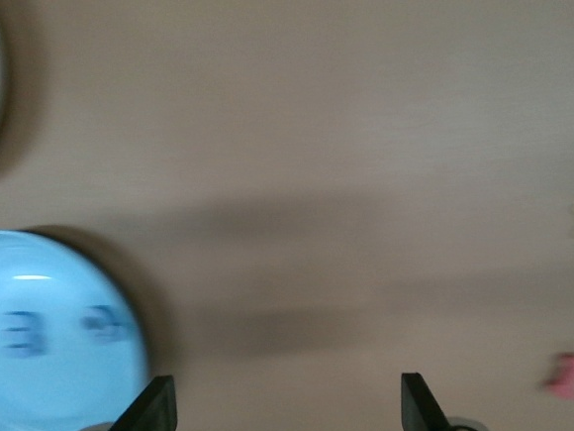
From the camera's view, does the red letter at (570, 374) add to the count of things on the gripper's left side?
no
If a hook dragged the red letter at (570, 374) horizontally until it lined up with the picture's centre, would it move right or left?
left
